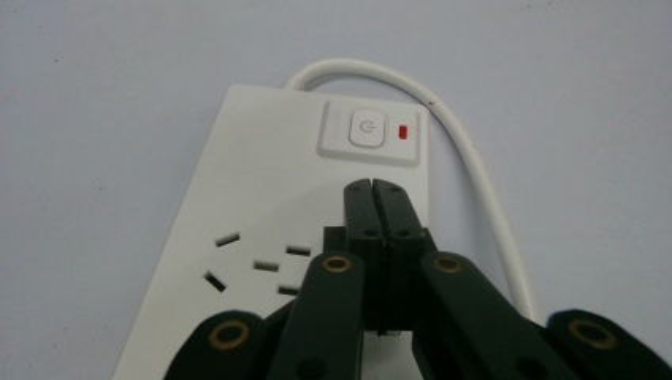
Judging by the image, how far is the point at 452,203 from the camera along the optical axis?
0.148 m

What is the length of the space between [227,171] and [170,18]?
142mm

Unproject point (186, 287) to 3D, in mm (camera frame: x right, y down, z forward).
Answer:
(-46, 29, 104)

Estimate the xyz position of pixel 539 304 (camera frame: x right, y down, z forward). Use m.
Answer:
(0.075, 0.043, 0.127)

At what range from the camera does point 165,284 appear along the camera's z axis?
0.104 metres

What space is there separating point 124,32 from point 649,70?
11.86 inches

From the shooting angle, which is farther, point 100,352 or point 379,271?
point 100,352

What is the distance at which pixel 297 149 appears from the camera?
0.425 ft

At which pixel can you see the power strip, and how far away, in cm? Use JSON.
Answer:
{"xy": [262, 206], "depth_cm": 11.8}

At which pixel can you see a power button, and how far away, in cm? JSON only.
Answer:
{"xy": [366, 129], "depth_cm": 13.2}

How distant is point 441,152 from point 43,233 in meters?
0.173

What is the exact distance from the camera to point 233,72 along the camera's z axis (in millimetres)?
185

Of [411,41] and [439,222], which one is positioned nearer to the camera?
[439,222]

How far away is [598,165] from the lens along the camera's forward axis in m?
0.160

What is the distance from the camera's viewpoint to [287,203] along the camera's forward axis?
11.9 centimetres

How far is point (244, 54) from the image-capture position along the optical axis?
192 millimetres

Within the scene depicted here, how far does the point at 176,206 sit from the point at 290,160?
0.057m

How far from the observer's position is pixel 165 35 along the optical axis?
0.199 metres

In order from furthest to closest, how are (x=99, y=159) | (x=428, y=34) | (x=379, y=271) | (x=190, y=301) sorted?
(x=428, y=34)
(x=99, y=159)
(x=190, y=301)
(x=379, y=271)

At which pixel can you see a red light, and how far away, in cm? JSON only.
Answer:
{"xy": [404, 133], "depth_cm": 13.3}
